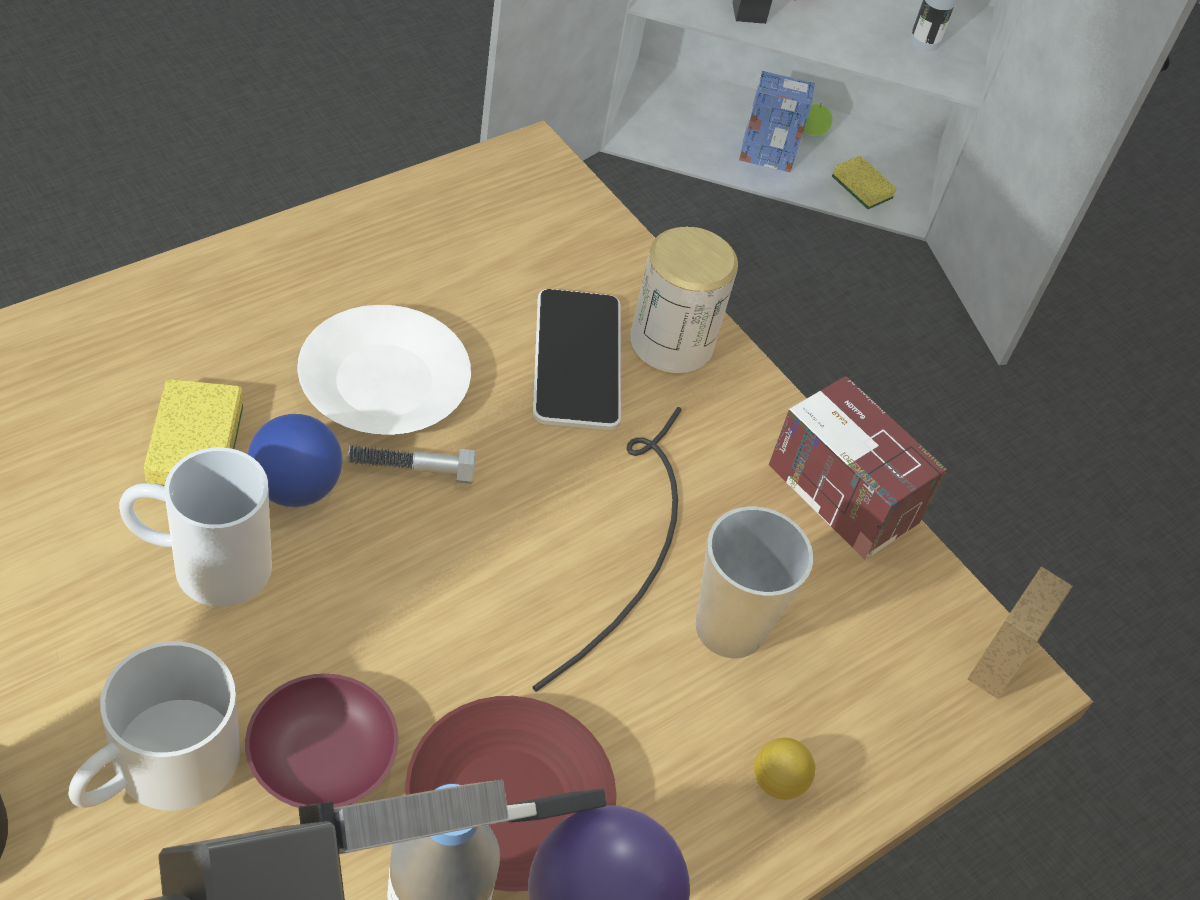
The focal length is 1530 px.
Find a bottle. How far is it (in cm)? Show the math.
Position in the image: (445, 866)
Edges: (390, 862), (499, 862)
Span in pixels = 499 - 390 = 109 px
Real span ~ 6.1 cm
Depth = focal length * real span / span in pixels = 1530 * 6.1 / 109 = 85.6 cm
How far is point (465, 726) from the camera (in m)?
1.060
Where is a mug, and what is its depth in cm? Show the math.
Position in the image: (207, 549)
Edges: (176, 464), (250, 597)
Span in pixels = sqrt((250 - 176)**2 + (597 - 464)**2) = 152 px
Real span ~ 11.5 cm
Depth = focal length * real span / span in pixels = 1530 * 11.5 / 152 = 115.8 cm
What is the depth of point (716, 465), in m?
1.259
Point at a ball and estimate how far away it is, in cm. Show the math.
Position in the image: (784, 768)
Edges: (784, 738), (784, 799)
Span in pixels = 799 - 738 = 61 px
Real span ~ 4.1 cm
Depth = focal length * real span / span in pixels = 1530 * 4.1 / 61 = 102.8 cm
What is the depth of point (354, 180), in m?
2.582
